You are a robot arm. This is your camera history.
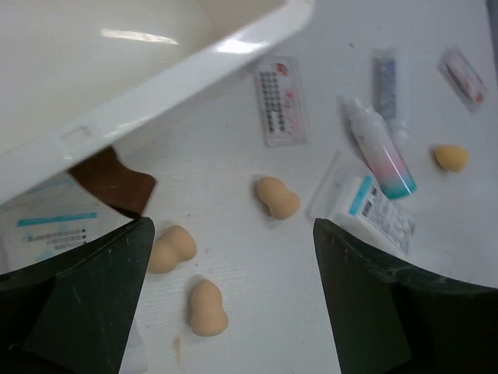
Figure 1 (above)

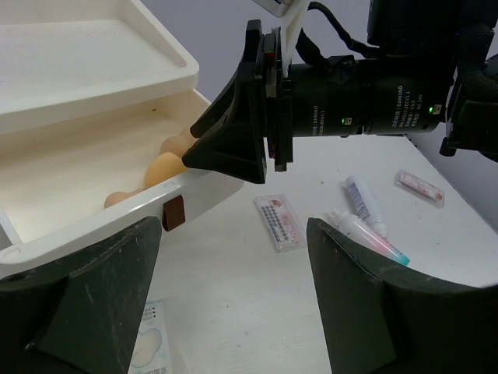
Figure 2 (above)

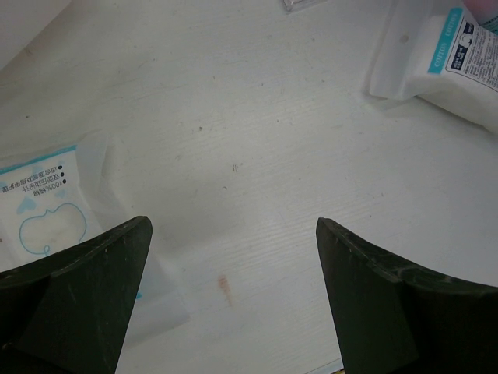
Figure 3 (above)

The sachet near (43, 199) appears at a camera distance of 208 millimeters.
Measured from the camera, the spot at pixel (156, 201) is 261 millimeters away.
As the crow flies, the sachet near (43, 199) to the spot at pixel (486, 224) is 402 millimeters.
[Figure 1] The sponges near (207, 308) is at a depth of 313 millimeters.
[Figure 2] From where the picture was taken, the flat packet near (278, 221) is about 569 millimeters away.
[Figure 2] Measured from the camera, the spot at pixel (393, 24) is 184 millimeters away.
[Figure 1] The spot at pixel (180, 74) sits 123 millimeters from the camera.
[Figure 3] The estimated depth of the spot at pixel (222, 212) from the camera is 270 millimeters.
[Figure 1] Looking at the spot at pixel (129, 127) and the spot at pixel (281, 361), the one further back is the spot at pixel (281, 361).
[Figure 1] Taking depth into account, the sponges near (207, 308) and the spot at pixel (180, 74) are 254 millimeters apart.
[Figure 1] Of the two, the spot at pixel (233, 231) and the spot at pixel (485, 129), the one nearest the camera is the spot at pixel (233, 231).
